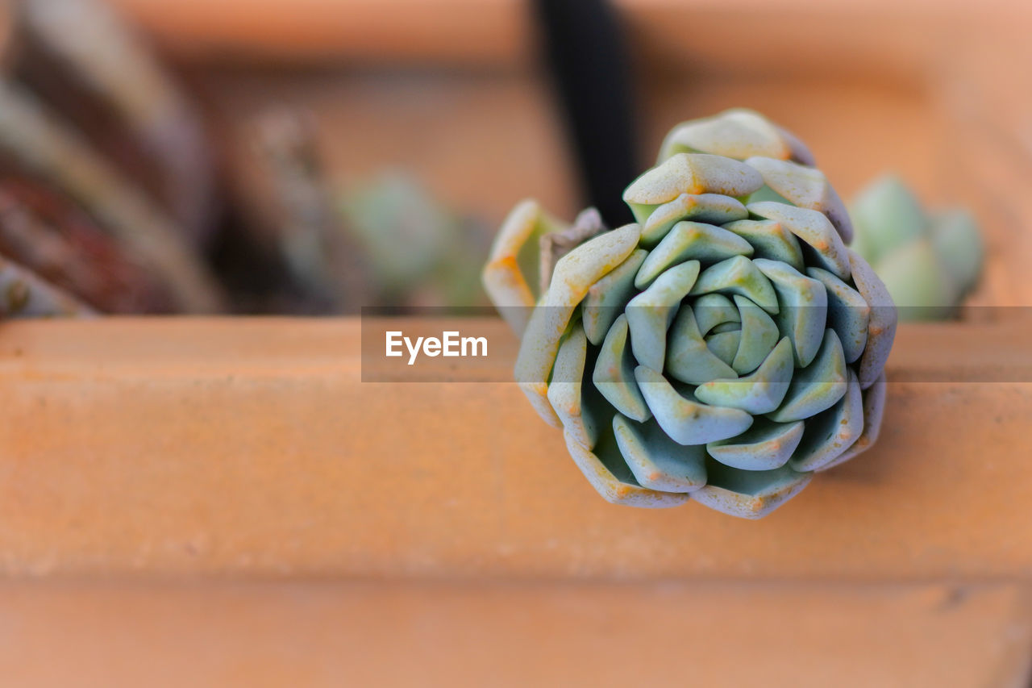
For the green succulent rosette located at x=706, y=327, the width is 5.8cm.
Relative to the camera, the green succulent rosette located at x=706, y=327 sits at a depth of 14.7cm.
